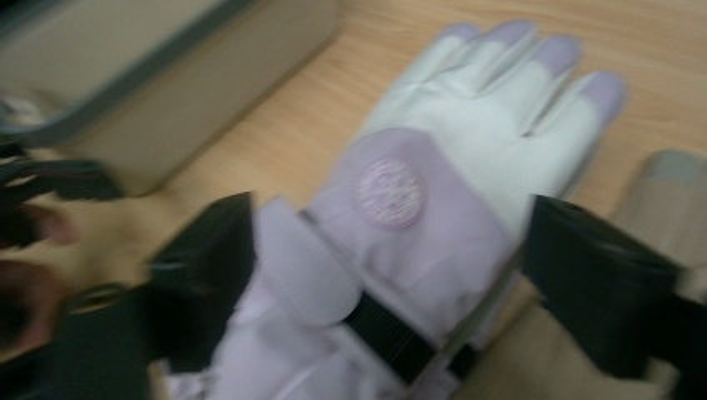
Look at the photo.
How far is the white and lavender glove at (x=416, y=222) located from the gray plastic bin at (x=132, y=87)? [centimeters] ~19.8 cm
